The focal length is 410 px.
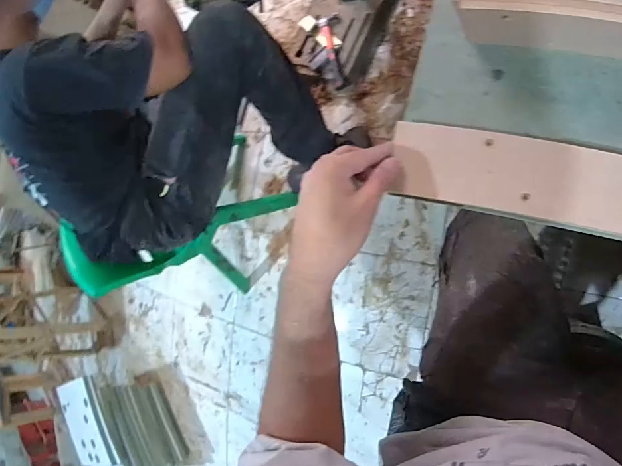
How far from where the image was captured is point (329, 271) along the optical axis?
309mm

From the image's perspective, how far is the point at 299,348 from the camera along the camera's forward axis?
0.323 m

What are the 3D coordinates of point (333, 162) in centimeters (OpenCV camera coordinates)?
(1.7, -5.5, 31.8)

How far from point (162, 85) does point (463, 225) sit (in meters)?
0.528

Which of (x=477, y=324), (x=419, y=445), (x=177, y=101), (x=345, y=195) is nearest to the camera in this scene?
(x=345, y=195)

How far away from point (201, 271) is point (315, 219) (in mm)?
1104

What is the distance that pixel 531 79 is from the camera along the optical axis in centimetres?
31.0

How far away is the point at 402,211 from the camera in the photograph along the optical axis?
39.26 inches

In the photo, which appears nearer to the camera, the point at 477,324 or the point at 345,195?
the point at 345,195

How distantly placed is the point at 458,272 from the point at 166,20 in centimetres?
64.4

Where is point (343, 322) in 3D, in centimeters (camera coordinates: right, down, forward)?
(8.2, 23.2, 105.2)

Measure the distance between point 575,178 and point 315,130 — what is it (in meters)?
0.736

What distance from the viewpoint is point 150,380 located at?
1452 mm

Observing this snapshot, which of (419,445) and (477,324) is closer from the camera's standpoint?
(419,445)

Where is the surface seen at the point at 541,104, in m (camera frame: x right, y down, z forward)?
(0.198, -0.118, 0.307)

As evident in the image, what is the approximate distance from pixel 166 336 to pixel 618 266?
4.743 feet

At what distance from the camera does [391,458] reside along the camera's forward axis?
40.9 centimetres

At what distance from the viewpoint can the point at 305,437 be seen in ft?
1.114

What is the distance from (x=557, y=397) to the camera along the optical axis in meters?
0.358

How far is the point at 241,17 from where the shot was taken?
25.69 inches

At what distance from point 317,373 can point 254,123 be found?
3.502ft

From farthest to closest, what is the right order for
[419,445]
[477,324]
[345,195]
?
[477,324], [419,445], [345,195]

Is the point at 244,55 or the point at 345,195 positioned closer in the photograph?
the point at 345,195
